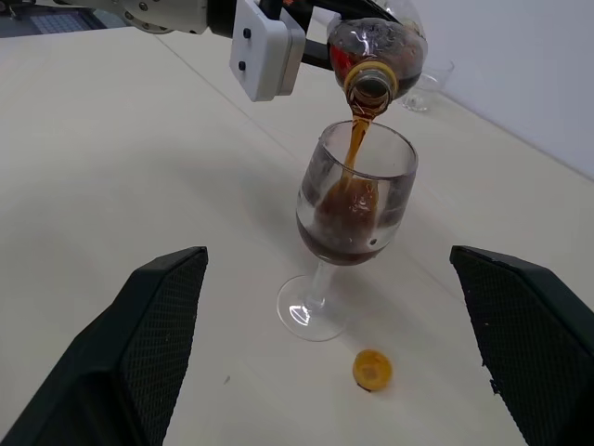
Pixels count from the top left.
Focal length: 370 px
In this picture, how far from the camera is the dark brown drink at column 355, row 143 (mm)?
221 millimeters
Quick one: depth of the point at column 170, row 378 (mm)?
75 millimeters
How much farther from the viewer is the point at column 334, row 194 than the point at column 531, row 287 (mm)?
136 millimeters
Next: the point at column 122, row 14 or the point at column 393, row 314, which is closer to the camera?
The point at column 122, row 14
